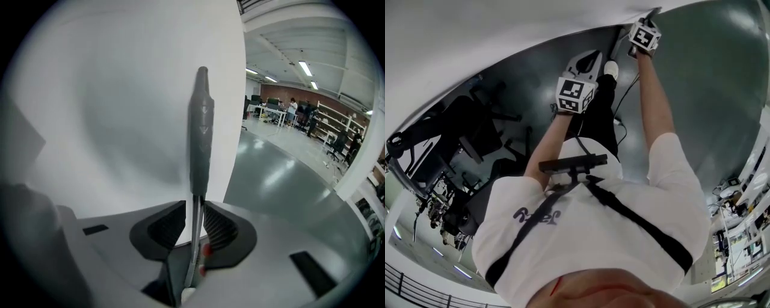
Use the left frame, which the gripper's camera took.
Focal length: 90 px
From where the picture was taken, the point at (244, 163) is about 121cm away.
The point at (271, 202) lies at roughly 67cm from the camera.
Of the point at (244, 129) and the point at (240, 177), the one nearer the lens is the point at (240, 177).
Looking through the camera, the point at (271, 128) is about 327cm away.
The point at (249, 102) appears at a camera distance of 260cm.
From the lens, the point at (229, 200) is about 78cm away.
